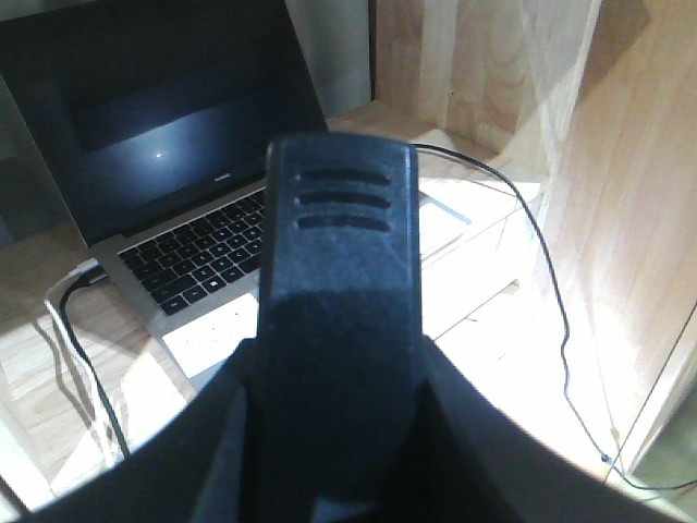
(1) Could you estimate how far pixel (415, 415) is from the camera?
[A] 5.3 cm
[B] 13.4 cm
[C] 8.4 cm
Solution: C
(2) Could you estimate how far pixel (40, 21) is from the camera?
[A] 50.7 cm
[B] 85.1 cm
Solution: A
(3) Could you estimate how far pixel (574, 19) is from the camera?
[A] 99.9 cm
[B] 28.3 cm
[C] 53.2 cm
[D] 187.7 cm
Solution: C
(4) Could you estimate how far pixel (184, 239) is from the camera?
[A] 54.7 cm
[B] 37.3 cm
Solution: A
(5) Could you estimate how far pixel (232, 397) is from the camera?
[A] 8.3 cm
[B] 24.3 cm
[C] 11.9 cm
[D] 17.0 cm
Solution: A
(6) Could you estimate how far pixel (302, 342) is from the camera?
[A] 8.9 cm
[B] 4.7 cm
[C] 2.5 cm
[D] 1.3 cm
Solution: A
